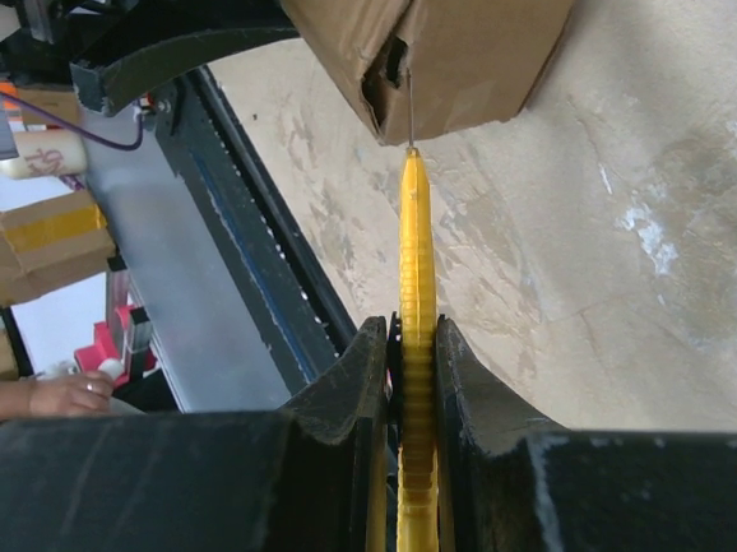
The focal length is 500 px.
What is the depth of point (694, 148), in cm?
17.8
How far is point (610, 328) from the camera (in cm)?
22.3
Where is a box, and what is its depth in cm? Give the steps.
Location: (55, 241)
Edges: (36, 204), (61, 287)
Span in pixels = √((61 − 36)² + (287 − 204)²) = 87 px
Actual span ≈ 15.1 cm
Depth = focal length × actual span / span in pixels = 500 × 15.1 / 87 = 86.8 cm
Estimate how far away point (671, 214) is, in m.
0.190
